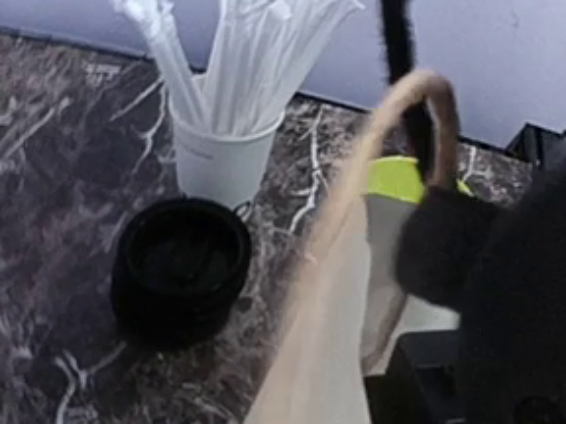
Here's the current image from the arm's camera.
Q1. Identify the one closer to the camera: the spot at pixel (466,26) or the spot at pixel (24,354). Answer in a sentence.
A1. The nearer to the camera, of the spot at pixel (466,26) and the spot at pixel (24,354), is the spot at pixel (24,354).

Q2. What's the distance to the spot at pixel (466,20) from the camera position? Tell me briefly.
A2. The spot at pixel (466,20) sits 69.7 cm from the camera.

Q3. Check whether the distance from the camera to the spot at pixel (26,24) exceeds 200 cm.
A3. no

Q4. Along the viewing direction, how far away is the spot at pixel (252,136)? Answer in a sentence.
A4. The spot at pixel (252,136) has a depth from the camera of 48.8 cm.

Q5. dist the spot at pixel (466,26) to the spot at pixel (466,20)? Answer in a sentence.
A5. The 3D distance between the spot at pixel (466,26) and the spot at pixel (466,20) comes to 0.7 cm.

